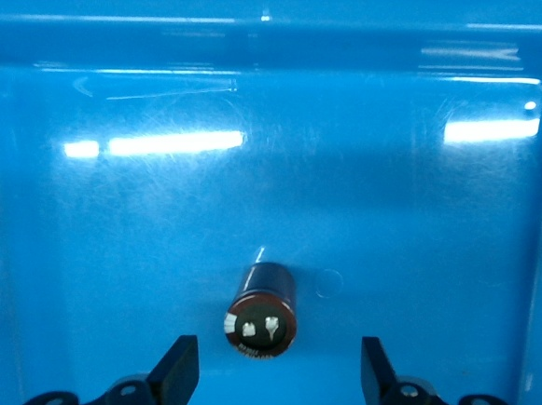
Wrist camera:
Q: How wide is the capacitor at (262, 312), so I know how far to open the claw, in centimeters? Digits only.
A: 2.6
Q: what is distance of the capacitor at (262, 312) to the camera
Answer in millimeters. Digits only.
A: 142
